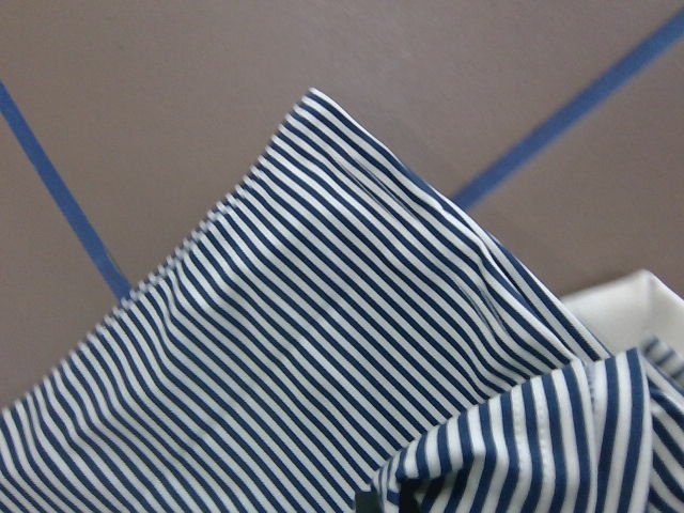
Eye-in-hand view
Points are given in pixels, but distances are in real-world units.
distance from the spot at pixel (564, 30) to the spot at pixel (545, 25)?
0.9 centimetres
please estimate depth for the spot at pixel (314, 370)
Options: 37.4 centimetres | 23.2 centimetres
23.2 centimetres
What's the z-distance of the spot at pixel (142, 406) from the camera?
Options: 92.0 centimetres | 178.5 centimetres | 24.4 centimetres | 47.4 centimetres
24.4 centimetres
Camera-to-spot at pixel (564, 30) range?
Options: 32.7 centimetres | 16.5 centimetres | 11.8 centimetres | 23.2 centimetres
23.2 centimetres
For the log: distance between the spot at pixel (142, 406) and the spot at pixel (142, 228)?
Options: 3.8 centimetres | 5.9 centimetres | 9.1 centimetres | 2.5 centimetres
9.1 centimetres
Judge whether the spot at pixel (521, 175) lies more than 11 centimetres away from the camera.
Options: Yes | No
Yes
dist the spot at pixel (521, 175) to the spot at pixel (314, 370)?
Options: 8.9 centimetres | 29.1 centimetres | 13.2 centimetres | 19.6 centimetres
13.2 centimetres
What's the depth of the spot at pixel (545, 25) in this frame?
Options: 23.5 centimetres | 96.6 centimetres | 47.6 centimetres | 195.8 centimetres
23.5 centimetres
